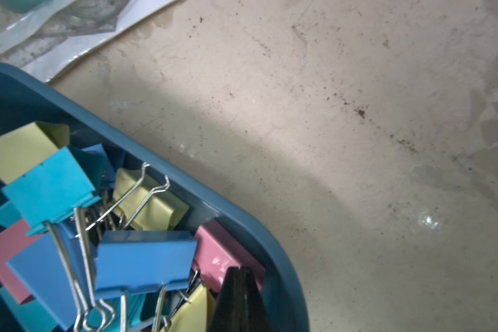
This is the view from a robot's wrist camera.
Please work out how wide the blue clip located at (57, 186) is. Answer in millimetres. Reply in plain English. -> The blue clip located at (57, 186) measures 32 millimetres across.
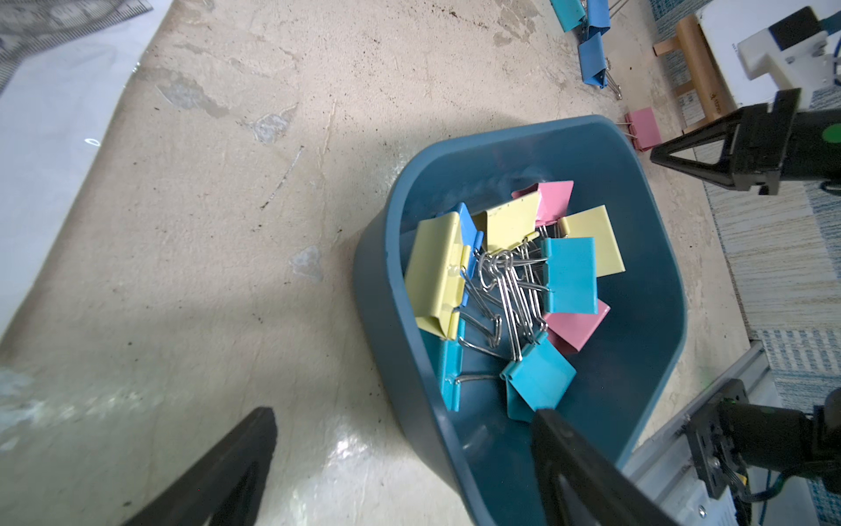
Please work out how wide the teal clip located at (538, 378) is. Answer in millimetres. Reply in plain English. -> The teal clip located at (538, 378) measures 51 millimetres across.
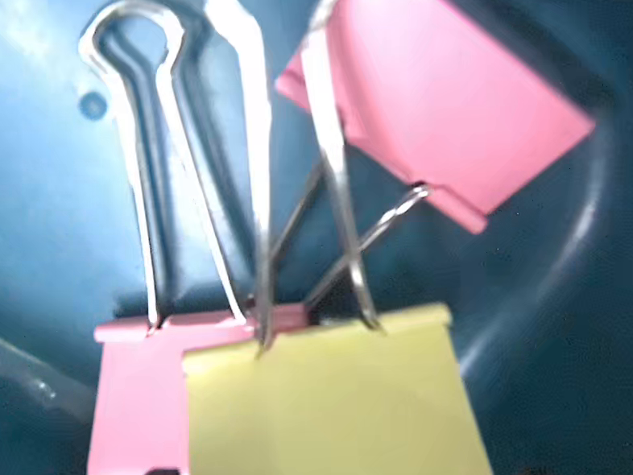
Please work out how wide the pink clip located at (450, 110) is. Answer in millimetres. Reply in plain English. -> The pink clip located at (450, 110) measures 32 millimetres across.
